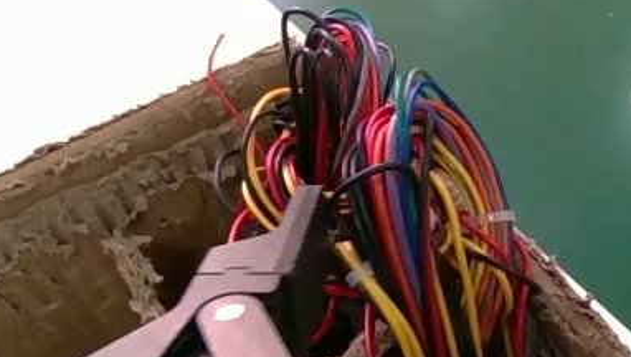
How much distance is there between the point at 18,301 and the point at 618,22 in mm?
1496

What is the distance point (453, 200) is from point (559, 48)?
1393mm

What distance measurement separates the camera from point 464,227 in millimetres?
188

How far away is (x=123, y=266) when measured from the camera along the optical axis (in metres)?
0.22

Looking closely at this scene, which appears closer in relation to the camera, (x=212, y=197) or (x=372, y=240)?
(x=372, y=240)

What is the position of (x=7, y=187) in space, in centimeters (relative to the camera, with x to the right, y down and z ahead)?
(-8.6, 0.3, 22.3)

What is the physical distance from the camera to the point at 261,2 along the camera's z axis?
27.42 inches

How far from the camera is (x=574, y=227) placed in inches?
47.45

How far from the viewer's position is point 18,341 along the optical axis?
252 mm

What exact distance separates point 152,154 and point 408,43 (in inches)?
54.13

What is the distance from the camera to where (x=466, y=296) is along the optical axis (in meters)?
0.18

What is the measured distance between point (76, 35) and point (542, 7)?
1143 mm

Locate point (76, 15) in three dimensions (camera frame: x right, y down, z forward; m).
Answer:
(-0.216, -0.151, 0.718)

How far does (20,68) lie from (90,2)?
94mm

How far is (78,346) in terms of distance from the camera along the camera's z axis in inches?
10.44

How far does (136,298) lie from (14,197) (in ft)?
0.15

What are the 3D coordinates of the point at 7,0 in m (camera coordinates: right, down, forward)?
(-0.288, -0.169, 0.750)

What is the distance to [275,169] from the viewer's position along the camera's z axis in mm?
196

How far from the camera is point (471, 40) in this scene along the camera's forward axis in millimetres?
1531
